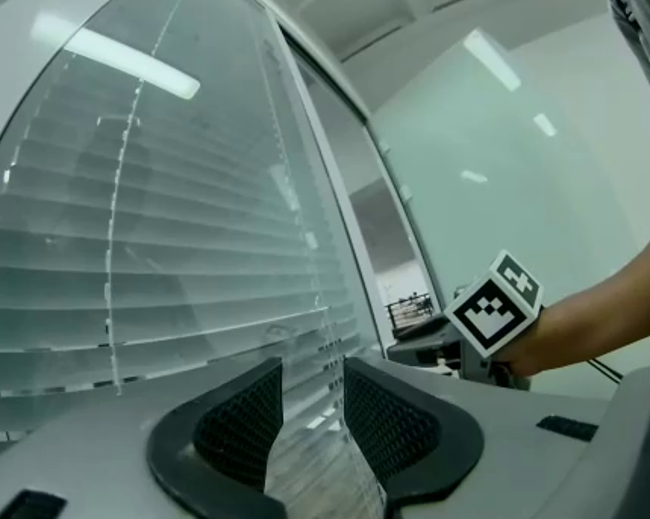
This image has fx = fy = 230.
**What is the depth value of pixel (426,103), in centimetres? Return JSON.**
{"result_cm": 137.2}

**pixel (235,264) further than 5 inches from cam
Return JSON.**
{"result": true}

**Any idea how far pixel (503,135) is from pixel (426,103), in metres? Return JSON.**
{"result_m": 0.584}

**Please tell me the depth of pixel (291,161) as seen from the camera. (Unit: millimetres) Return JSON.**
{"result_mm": 350}

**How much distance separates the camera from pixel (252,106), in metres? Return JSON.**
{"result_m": 0.320}

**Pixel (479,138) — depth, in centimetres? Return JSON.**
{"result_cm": 117.2}

